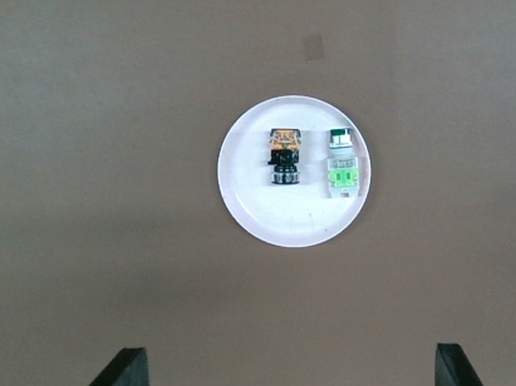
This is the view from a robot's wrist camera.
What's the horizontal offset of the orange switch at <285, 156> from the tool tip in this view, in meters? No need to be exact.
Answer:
Roughly 0.04 m left for the orange switch at <285, 156>.
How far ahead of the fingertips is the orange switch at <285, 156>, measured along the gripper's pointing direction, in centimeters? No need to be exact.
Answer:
42 cm.
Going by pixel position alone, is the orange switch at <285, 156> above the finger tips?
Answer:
Yes.
